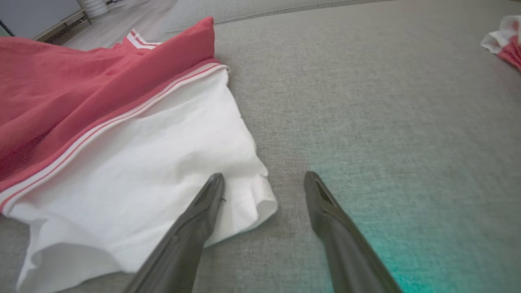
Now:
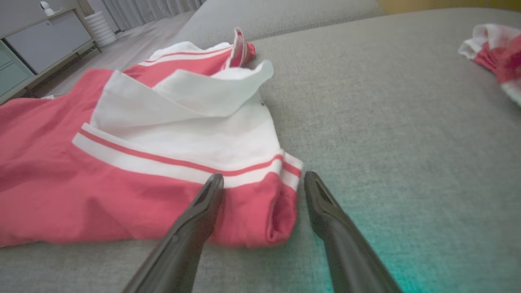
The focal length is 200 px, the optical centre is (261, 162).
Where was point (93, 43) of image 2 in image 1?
[83, 13]
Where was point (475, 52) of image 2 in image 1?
[501, 46]
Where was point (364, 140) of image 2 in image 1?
[380, 138]
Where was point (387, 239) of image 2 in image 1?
[403, 254]
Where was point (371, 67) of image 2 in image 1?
[388, 54]
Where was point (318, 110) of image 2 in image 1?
[329, 101]
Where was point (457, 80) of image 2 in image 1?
[481, 76]
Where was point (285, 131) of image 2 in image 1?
[292, 123]
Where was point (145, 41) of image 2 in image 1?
[139, 13]
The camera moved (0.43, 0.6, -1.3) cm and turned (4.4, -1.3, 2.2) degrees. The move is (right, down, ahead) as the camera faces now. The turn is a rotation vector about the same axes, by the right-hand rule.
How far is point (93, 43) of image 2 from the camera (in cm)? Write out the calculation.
Match in image 1: (83, 13)
Lens distortion: too large to triangulate
Depth ≈ 230.7 cm
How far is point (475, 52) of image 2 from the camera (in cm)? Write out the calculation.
Match in image 1: (501, 46)
Lens distortion: too large to triangulate
Depth ≈ 14.7 cm
